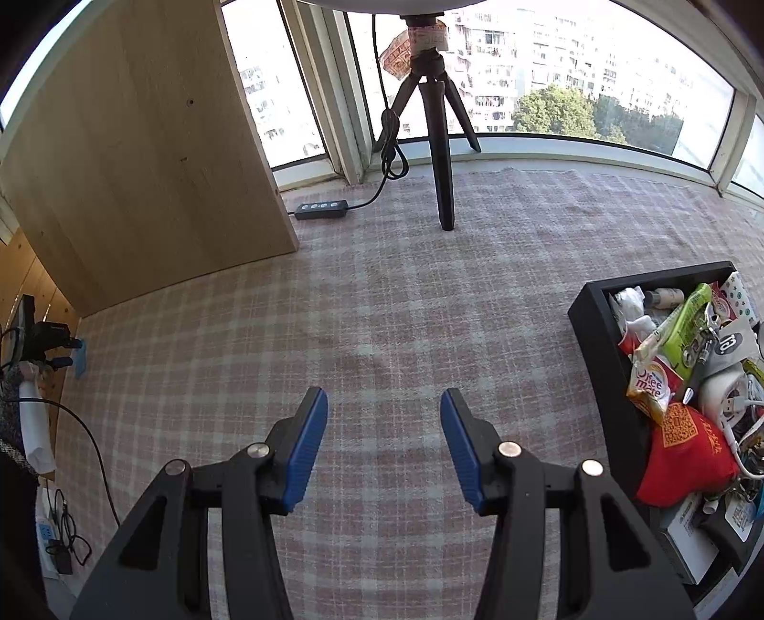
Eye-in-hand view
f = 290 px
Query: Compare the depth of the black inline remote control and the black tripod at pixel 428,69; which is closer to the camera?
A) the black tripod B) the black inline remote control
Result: A
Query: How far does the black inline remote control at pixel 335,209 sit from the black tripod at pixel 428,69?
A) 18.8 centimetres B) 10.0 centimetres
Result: A
